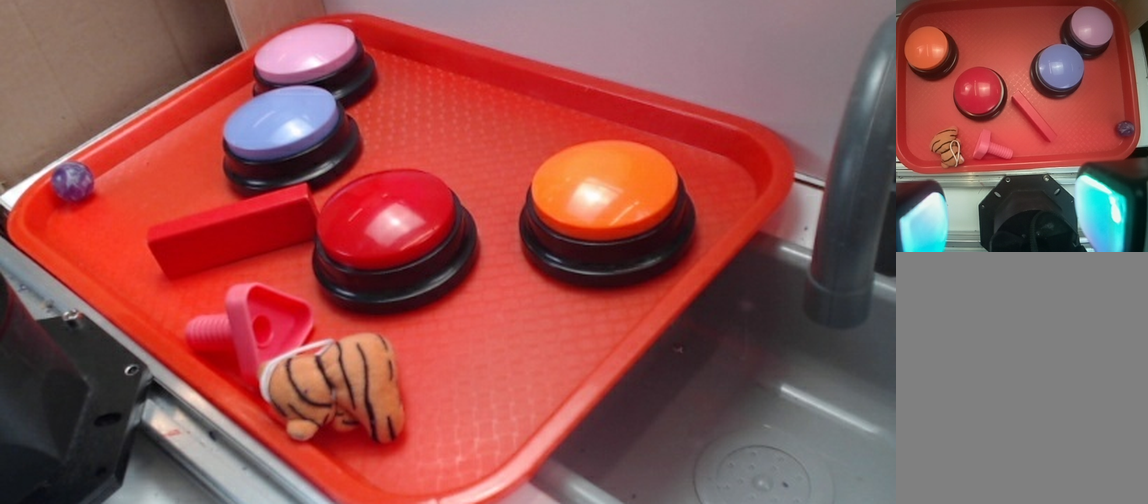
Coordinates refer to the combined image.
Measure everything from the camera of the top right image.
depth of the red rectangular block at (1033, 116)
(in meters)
0.260
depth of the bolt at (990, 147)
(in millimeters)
255
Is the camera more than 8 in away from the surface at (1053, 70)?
yes
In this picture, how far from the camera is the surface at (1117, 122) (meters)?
0.307
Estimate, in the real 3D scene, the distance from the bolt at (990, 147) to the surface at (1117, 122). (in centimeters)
22.4
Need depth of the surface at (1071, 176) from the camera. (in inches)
11.0
